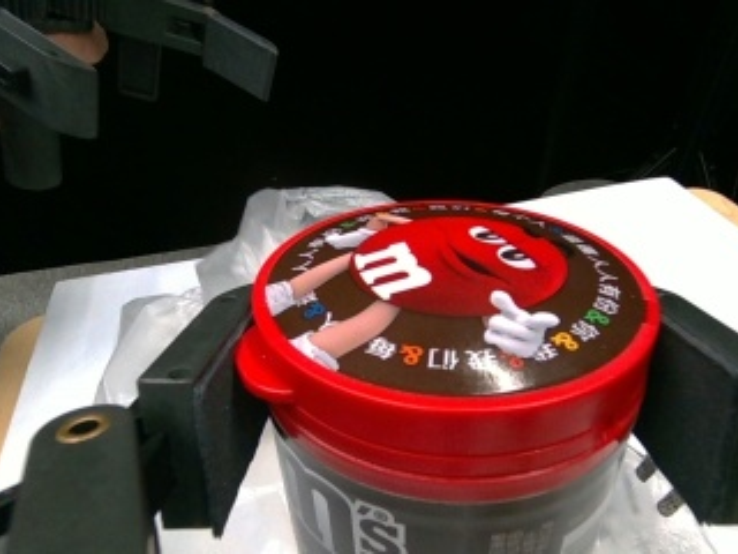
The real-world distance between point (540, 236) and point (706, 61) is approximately 1.349 m.
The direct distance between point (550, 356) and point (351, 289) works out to 0.032 m.
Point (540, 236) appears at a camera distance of 0.094 m.
